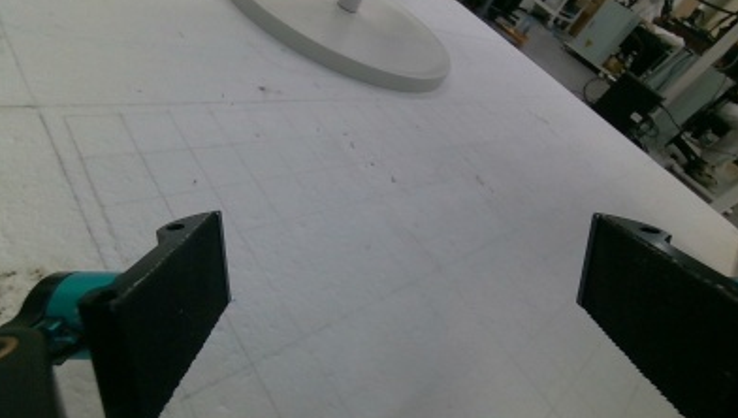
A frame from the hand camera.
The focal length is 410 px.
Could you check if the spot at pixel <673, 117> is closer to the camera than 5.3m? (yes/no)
Yes
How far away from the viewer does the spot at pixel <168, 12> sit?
About 24.1cm
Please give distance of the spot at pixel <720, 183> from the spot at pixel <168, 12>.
About 353.5cm
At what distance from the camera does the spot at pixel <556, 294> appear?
About 22.0cm
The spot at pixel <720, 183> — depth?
About 275.9cm
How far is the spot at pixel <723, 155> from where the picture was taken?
About 269.7cm
